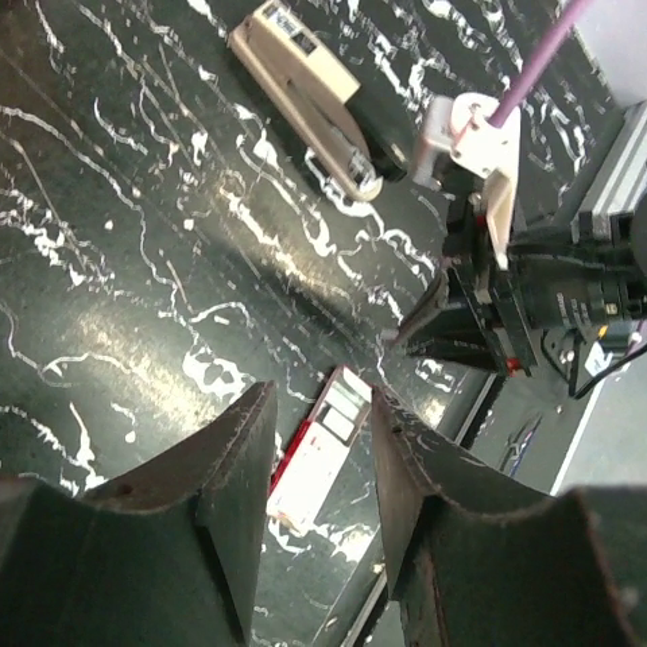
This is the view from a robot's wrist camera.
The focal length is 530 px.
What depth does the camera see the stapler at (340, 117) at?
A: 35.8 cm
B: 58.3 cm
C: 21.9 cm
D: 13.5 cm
A

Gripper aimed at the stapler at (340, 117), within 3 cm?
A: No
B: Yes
A

